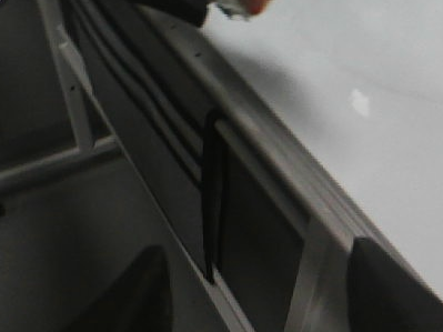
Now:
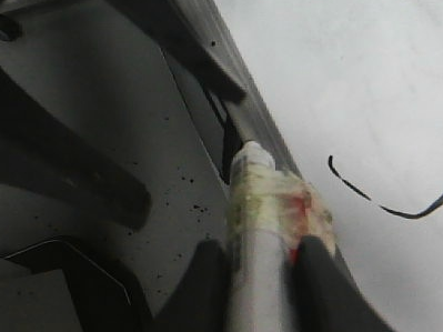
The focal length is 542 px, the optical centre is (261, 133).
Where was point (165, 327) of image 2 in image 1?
on the gripper
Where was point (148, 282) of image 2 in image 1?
out of view
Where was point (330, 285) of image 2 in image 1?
on the gripper
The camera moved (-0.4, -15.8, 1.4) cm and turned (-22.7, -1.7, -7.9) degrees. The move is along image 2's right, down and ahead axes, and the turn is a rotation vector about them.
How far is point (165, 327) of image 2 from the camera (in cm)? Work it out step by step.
Same point in image 1: it moves with the camera, so can't triangulate
Depth ≈ 7.9 cm
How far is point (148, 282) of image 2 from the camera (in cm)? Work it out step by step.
Same point in image 1: out of view, so can't triangulate
Depth ≈ 110.8 cm
